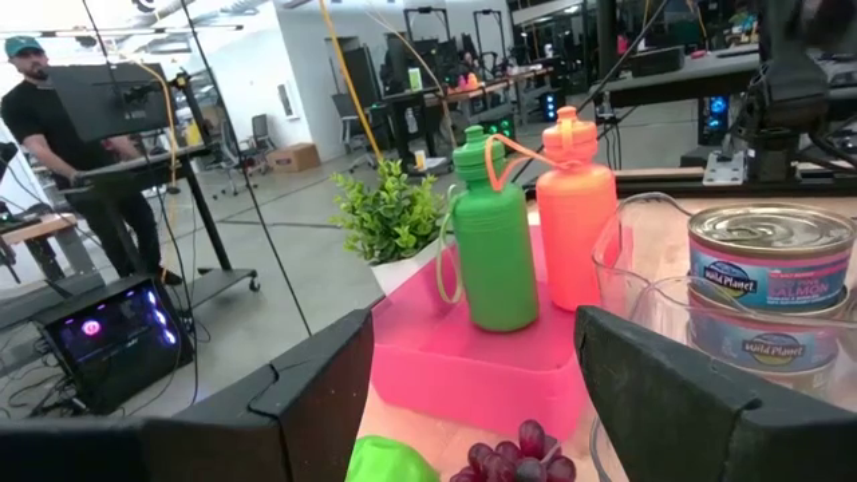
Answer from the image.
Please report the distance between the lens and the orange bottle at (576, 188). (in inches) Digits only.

15.1

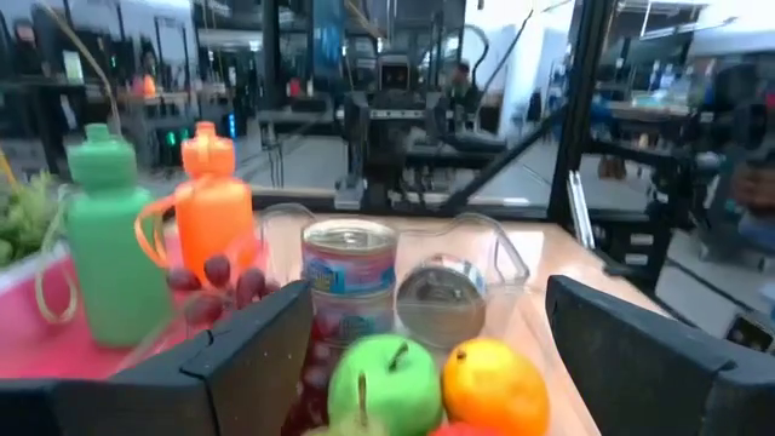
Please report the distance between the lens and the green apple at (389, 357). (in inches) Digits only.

10.3

